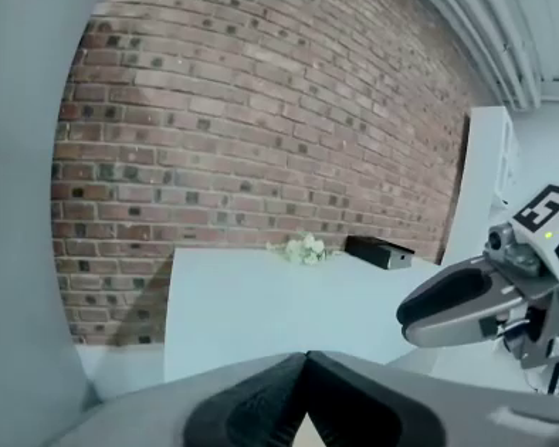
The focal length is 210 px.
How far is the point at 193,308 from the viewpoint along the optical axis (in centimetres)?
36.8

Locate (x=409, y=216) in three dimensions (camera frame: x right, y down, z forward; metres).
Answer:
(0.796, -0.060, 1.182)

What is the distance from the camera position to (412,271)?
787mm

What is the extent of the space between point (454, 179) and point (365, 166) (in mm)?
1083

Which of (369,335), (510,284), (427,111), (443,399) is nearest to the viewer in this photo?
(443,399)

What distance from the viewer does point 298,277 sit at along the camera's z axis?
58.9 centimetres

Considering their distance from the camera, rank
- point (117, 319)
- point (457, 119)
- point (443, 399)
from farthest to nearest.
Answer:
point (457, 119)
point (117, 319)
point (443, 399)

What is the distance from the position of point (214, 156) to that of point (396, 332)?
71.2 centimetres

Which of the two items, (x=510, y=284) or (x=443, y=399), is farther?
(x=510, y=284)

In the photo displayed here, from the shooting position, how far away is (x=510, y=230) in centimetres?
12.6

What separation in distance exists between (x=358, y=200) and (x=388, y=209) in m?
0.243

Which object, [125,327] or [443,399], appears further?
[125,327]

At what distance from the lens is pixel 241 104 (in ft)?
2.276

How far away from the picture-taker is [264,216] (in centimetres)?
80.7

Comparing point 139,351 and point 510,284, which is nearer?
point 510,284

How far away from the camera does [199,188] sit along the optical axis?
698 mm

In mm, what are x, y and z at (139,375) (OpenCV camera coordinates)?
(-572, 568, 656)

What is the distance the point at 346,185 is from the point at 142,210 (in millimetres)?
796

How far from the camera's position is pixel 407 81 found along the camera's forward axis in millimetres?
972

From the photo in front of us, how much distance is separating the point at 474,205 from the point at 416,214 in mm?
616

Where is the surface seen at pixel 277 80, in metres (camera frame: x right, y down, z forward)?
(-0.020, -0.519, 0.719)

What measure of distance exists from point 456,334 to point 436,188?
5.046 ft

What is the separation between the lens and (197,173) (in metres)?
0.687
